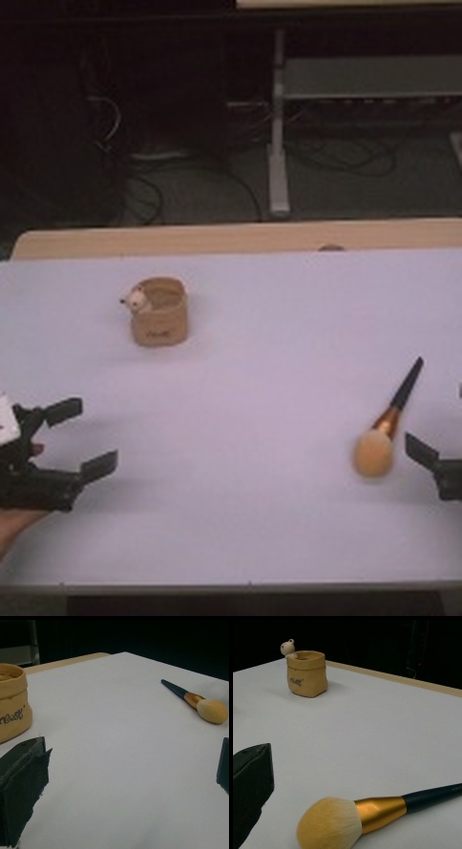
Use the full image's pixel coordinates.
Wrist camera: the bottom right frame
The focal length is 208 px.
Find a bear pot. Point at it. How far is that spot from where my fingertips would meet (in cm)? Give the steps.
Where the fingertips would meet: pixel (369, 746), depth ≈ 11.2 cm
Bear pot: pixel (305, 672), depth ≈ 39.9 cm
Ahead = object depth - fingertip depth = 39.9 - 11.2 = 28.7 cm
Right of the fingertips ≈ -9.9 cm
Down from the fingertips ≈ -12.5 cm
Total distance = sqrt(ahead^2 + right^2 + down^2) = sqrt(28.7^2 + (-9.9)^2 + (-12.5)^2) = 32.8 cm
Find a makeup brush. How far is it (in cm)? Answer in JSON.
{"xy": [375, 813], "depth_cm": 18.1}
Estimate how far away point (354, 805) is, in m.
0.182
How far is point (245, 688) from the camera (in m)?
0.482
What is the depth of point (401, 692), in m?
0.436
